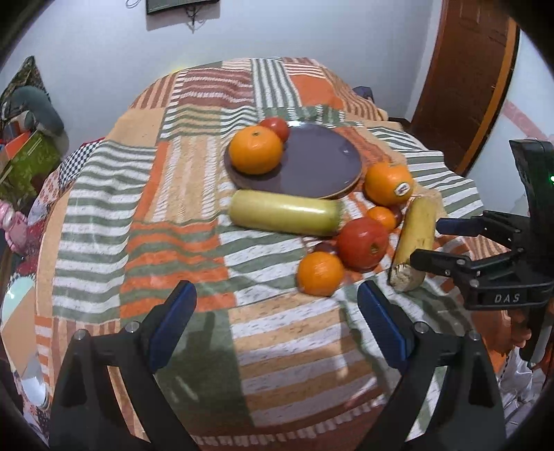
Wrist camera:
**Which way should a virtual pan shift the view, left or right, so that the yellow fruit at (415,239) drifts toward the centre?
(1) left
(2) right**
(2)

**In image coordinates where x increases rightward, what sign, negative or positive, does the horizontal displacement from the yellow fruit at (415,239) to the long yellow-green fruit at (283,217) have?
(1) positive
(2) negative**
(2)

